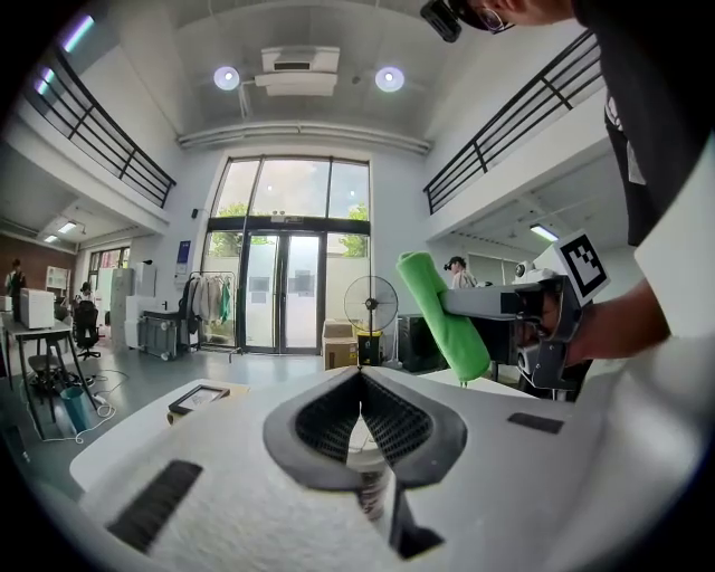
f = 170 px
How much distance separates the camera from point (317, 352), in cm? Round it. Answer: Roughly 312 centimetres.
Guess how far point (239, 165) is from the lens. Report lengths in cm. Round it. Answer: Close to 321 centimetres.
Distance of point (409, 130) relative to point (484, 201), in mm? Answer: They're about 2993 millimetres apart.
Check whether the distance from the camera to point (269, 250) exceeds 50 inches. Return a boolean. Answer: True
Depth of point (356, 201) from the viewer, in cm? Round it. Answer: That's 361 centimetres.
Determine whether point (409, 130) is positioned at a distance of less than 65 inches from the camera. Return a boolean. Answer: False
